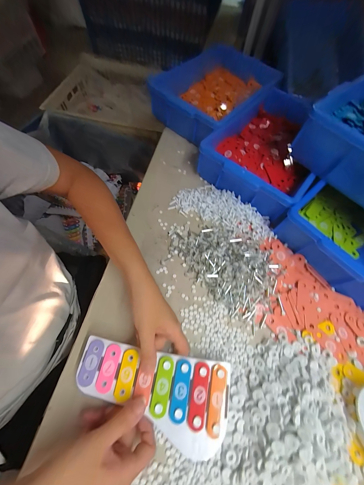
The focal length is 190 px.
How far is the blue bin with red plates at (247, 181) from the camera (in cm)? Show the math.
Edge pixels: (306, 99), (242, 201)
True span ≈ 31.6 cm
Span in the image = √((306 - 242)² + (201 - 99)²) = 120 px
Distance = focal length · true span / span in the image = 190 · 31.6 / 120 = 50.0 cm
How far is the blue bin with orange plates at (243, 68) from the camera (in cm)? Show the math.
Edge pixels: (164, 125), (253, 58)
True span ≈ 32.5 cm
Span in the image = √((253 - 164)² + (125 - 58)²) = 111 px
Distance = focal length · true span / span in the image = 190 · 32.5 / 111 = 55.6 cm
